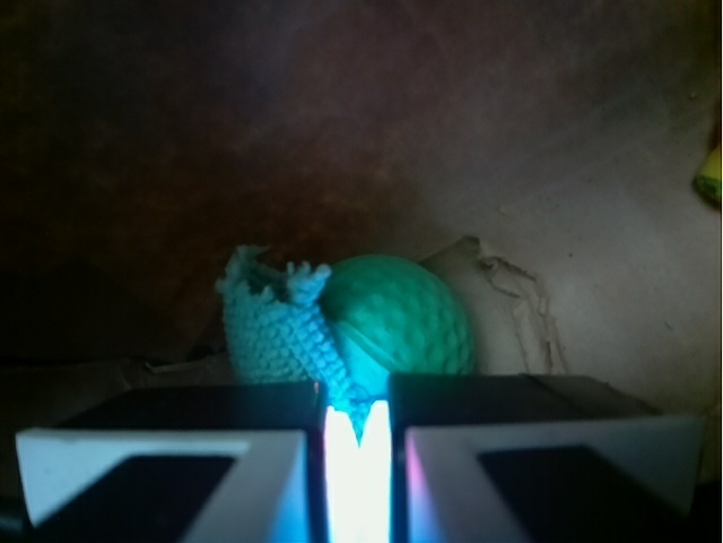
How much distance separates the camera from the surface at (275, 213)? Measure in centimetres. 9.3 cm
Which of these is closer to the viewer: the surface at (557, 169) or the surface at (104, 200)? the surface at (104, 200)
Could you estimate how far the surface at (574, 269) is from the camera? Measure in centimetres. 9.2 cm
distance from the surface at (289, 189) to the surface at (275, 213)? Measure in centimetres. 0.7 cm
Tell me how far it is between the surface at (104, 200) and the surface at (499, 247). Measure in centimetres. 9.3 cm
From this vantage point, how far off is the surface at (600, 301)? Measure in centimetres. 8.8 cm
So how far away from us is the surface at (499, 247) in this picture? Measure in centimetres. 9.9 cm
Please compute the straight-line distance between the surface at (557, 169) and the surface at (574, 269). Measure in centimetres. 2.7 cm
